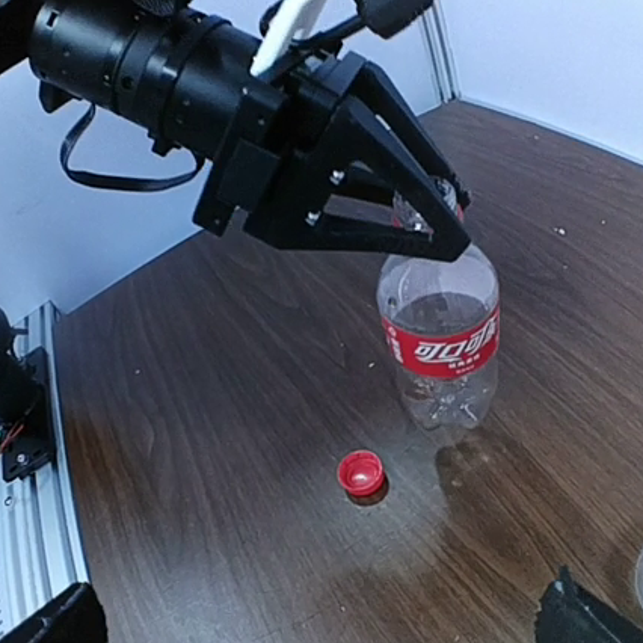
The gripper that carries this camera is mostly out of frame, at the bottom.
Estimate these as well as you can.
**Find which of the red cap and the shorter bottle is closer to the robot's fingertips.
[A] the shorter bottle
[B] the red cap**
A

